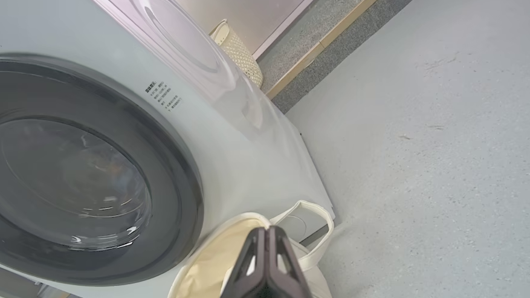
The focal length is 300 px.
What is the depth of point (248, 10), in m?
1.19
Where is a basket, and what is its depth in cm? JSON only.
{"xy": [224, 35], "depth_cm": 100.9}
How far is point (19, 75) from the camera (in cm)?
36.4
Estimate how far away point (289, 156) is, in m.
0.65
